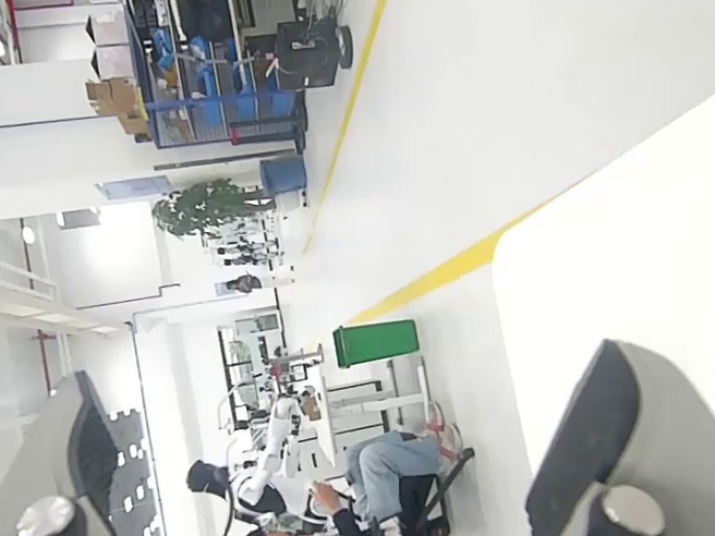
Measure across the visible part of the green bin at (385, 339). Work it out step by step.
Physical span ≈ 48.8 cm
Opposite edges: (334, 348), (416, 337)
Span in pixels = sqrt((416 - 334)^2 + (348 - 337)^2) = 83 px
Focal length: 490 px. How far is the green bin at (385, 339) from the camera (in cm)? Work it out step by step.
Distance = focal length * physical span / span in pixels = 490 * 48.8 / 83 = 288.1 cm
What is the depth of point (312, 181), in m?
5.22
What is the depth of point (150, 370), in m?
7.10
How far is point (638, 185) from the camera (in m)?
0.33
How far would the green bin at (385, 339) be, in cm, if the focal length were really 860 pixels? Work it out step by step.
Distance = focal length * physical span / span in pixels = 860 * 48.8 / 83 = 505.6 cm
